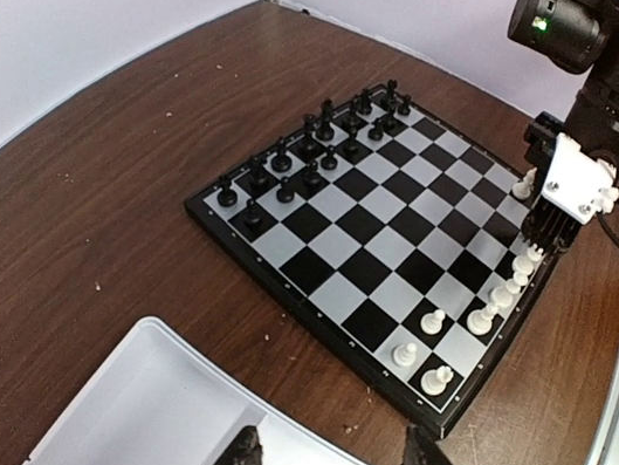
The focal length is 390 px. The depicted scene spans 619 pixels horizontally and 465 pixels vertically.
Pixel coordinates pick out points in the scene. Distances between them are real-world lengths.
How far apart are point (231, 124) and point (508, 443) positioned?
40.6 cm

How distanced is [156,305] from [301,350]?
0.121m

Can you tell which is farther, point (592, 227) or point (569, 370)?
point (592, 227)

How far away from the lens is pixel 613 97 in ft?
0.676

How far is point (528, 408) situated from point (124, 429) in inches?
11.93

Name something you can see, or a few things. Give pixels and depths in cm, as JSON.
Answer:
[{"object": "black chessmen", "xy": [313, 179], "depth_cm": 34.8}]

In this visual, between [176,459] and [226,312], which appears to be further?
[226,312]

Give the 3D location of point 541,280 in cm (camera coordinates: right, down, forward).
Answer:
(20.4, 4.2, 30.4)

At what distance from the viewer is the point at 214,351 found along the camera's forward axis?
0.276m

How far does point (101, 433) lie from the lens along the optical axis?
0.229 metres

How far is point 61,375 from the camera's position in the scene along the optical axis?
0.831 feet

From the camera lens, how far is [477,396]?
0.856 ft

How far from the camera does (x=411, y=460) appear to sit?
0.258 ft

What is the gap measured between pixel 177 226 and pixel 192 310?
84mm

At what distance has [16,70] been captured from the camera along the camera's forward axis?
15.20 inches

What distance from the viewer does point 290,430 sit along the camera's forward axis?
0.216 m

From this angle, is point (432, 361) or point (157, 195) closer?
point (432, 361)

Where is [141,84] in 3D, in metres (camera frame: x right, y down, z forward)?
(-0.225, -0.195, 0.467)
